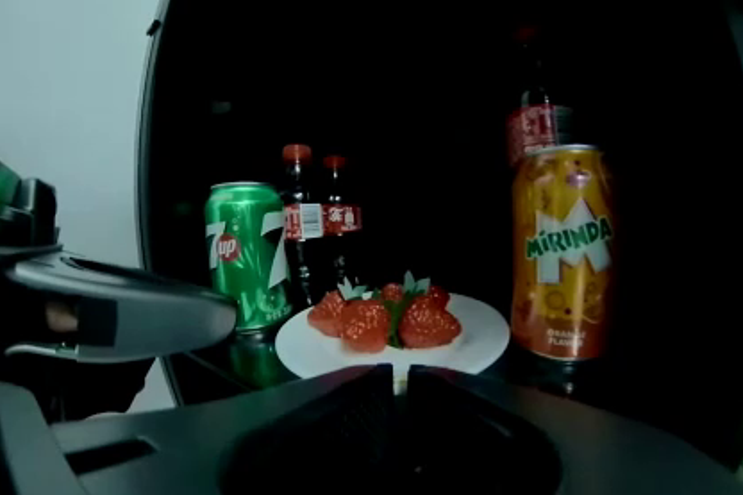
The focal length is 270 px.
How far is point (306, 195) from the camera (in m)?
0.25
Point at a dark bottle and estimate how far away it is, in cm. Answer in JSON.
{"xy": [300, 202], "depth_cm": 24.1}
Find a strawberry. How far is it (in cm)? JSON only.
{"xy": [427, 327], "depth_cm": 14.1}
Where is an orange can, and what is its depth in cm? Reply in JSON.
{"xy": [563, 190], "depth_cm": 11.5}
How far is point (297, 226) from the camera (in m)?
0.23
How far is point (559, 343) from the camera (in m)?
0.12
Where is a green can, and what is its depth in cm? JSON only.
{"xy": [242, 213], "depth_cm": 17.8}
